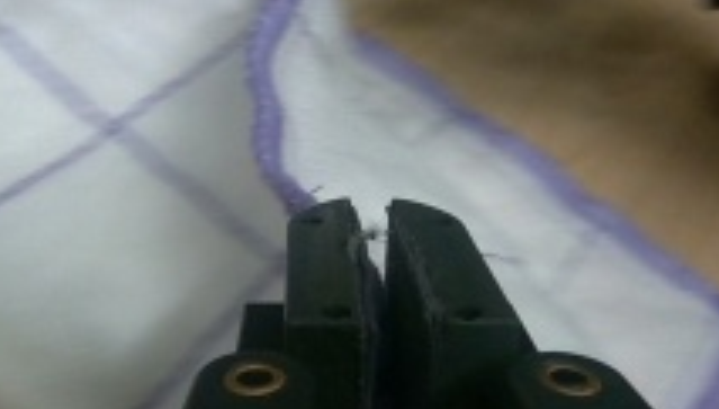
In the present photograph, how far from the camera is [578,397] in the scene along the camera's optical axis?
69 millimetres

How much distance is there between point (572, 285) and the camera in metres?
0.178

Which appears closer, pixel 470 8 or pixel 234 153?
pixel 234 153

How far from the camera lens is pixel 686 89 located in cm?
24.3

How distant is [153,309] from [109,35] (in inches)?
2.92

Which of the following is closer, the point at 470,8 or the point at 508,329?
the point at 508,329

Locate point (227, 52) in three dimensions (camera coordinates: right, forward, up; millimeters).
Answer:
(-33, 182, 38)

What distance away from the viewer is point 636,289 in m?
0.185

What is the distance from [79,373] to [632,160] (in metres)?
0.159

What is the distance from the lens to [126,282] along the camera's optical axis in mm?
140

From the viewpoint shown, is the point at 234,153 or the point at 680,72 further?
the point at 680,72

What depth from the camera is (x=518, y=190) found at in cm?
19.1

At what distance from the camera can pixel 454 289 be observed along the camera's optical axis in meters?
0.082

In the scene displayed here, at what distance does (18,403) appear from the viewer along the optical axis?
0.120 m

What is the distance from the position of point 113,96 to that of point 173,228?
38mm

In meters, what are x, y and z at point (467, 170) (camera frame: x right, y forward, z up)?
(0.027, 0.189, 0.008)

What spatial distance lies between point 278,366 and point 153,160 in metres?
0.097
